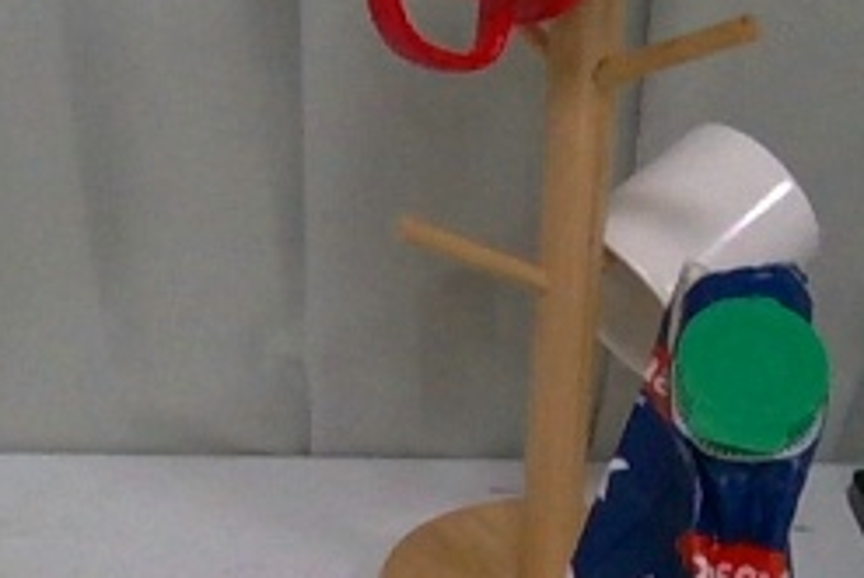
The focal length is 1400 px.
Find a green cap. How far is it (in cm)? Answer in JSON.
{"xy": [750, 352], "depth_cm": 25.6}
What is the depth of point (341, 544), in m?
0.576
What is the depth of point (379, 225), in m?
0.540
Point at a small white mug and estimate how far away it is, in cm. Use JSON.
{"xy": [718, 201], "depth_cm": 46.1}
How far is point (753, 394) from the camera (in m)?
0.253
